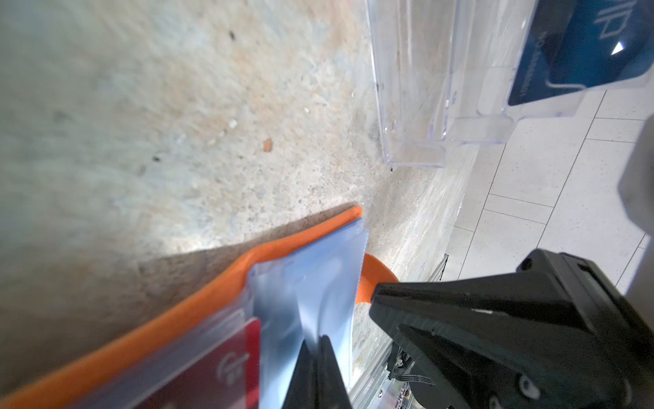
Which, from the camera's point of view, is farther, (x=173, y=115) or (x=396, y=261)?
(x=396, y=261)

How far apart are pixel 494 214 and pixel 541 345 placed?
0.63m

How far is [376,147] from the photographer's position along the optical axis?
122 millimetres

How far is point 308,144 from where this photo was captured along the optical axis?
8.0cm

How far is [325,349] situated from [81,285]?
0.07 m

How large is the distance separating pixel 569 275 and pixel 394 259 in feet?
0.40

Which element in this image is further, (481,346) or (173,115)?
(481,346)

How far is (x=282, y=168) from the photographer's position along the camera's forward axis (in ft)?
0.24

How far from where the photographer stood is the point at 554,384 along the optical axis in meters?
0.08

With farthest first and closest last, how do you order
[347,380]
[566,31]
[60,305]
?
[347,380] → [566,31] → [60,305]

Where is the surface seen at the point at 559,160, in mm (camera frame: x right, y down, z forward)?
(538, -118, 500)

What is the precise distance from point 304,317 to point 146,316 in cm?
5.9

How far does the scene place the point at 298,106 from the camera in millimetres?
72

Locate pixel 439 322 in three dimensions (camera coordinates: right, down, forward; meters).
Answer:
(0.055, 0.043, 0.100)

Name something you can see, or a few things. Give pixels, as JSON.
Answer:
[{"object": "clear acrylic tiered rack", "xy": [417, 106]}]

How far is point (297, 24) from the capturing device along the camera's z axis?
6.3 cm

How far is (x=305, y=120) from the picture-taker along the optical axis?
0.248 ft

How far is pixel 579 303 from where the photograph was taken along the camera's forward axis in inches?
3.66
